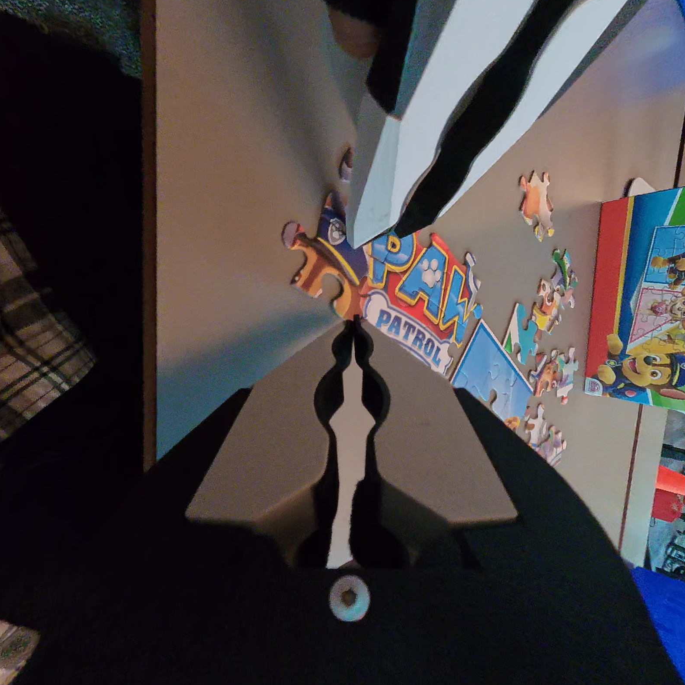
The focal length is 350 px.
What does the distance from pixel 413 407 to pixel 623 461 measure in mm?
529

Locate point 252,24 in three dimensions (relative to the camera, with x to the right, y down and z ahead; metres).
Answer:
(-0.031, -0.110, 0.127)

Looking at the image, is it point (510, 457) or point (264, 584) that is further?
point (510, 457)

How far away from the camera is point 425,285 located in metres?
0.19

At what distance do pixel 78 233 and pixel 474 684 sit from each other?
0.26 m

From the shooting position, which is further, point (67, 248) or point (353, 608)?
point (67, 248)

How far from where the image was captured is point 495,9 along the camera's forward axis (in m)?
0.08

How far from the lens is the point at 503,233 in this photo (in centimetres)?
23.1

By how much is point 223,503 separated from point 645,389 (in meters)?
0.37

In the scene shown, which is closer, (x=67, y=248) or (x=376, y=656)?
(x=376, y=656)

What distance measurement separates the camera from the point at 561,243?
280 mm

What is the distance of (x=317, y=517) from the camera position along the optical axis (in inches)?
2.82

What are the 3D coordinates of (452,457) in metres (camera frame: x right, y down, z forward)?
(0.024, 0.025, 0.074)

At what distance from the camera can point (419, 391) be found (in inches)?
3.66

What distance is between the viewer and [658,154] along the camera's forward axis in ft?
1.30

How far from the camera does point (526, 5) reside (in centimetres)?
8.5

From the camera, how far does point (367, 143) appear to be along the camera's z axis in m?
0.11

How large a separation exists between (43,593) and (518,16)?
325 mm

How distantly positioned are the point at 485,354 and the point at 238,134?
0.19m

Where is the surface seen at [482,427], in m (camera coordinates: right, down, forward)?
(0.033, 0.020, 0.081)

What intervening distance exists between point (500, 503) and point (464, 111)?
0.13 m

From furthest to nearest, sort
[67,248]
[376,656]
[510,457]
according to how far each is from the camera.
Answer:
[67,248] → [510,457] → [376,656]

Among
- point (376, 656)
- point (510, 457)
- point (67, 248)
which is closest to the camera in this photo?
point (376, 656)
